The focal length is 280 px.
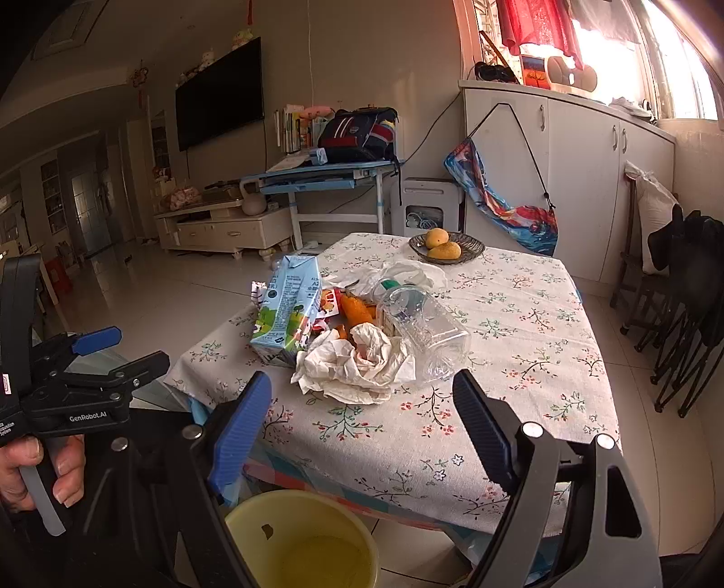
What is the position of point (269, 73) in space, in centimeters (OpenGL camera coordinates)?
(-65.9, 163.2, -138.5)

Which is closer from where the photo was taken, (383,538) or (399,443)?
(399,443)

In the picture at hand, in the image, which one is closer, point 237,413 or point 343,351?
point 237,413

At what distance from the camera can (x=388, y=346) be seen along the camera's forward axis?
0.813ft

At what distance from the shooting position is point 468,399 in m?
0.093

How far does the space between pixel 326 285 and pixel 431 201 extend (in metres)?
1.118

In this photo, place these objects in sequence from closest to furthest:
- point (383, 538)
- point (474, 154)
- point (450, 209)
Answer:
point (383, 538) → point (474, 154) → point (450, 209)

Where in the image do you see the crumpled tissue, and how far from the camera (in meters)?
(358, 369), 0.231 meters

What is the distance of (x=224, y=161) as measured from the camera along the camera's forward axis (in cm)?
192.7

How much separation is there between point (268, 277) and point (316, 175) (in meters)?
0.639

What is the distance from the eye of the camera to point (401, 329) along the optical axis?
0.256 metres

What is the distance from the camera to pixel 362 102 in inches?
52.71

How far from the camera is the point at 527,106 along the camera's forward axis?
842 millimetres

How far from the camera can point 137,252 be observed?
2.696 m

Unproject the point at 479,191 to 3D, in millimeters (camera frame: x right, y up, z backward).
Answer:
(538, 511, -1117)

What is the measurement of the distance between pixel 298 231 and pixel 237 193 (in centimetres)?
51.9

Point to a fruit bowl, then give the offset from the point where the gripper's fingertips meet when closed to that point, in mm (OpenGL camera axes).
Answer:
(446, 249), offset (151, 134, -351)

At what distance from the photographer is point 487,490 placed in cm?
15.3

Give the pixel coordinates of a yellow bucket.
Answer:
(303, 543)

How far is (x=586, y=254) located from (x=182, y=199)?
2865 millimetres
